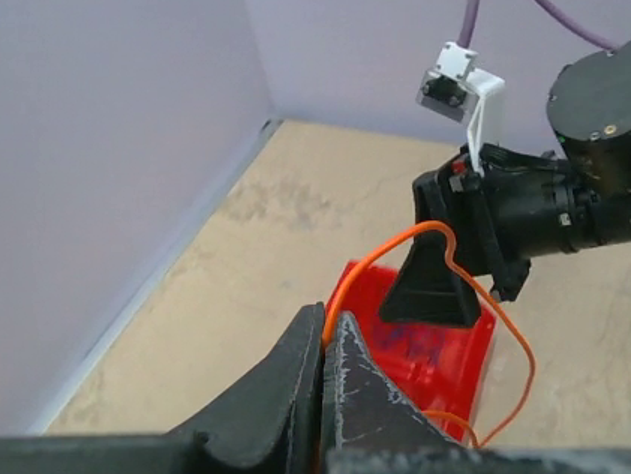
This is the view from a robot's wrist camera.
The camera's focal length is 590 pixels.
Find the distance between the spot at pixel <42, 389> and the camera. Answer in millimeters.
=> It's about 737 mm away.
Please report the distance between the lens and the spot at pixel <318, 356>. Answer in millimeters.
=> It's 111 mm away.
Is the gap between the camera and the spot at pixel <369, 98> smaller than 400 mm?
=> No
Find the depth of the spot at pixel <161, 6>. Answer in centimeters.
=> 79.3 cm.
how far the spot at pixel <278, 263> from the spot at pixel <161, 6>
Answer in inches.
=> roughly 15.0 in
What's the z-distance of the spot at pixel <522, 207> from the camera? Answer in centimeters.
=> It's 34.1 cm away.
